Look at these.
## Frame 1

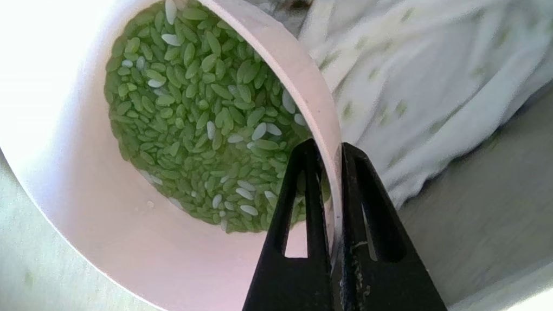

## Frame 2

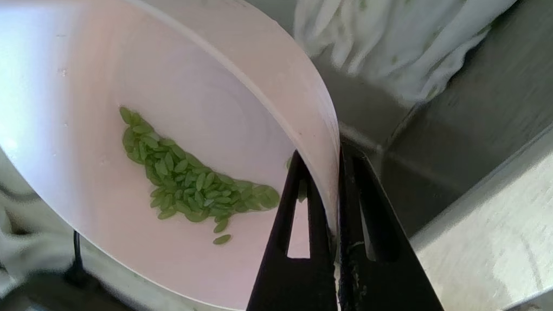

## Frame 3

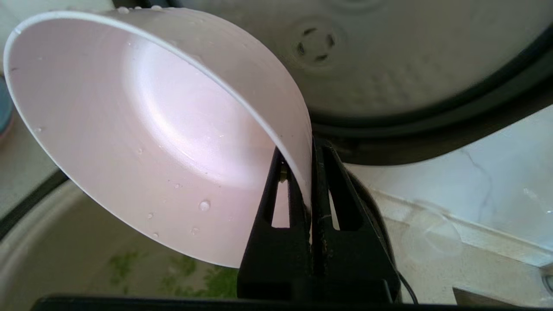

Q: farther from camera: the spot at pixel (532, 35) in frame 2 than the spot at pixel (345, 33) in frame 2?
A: No
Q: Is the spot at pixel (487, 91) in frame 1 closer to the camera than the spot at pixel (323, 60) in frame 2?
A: Yes
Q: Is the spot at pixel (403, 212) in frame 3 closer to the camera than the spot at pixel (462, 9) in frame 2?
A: No
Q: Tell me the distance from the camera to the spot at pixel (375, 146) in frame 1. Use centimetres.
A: 37.7 cm
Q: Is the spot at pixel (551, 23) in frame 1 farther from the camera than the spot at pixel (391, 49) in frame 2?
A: No
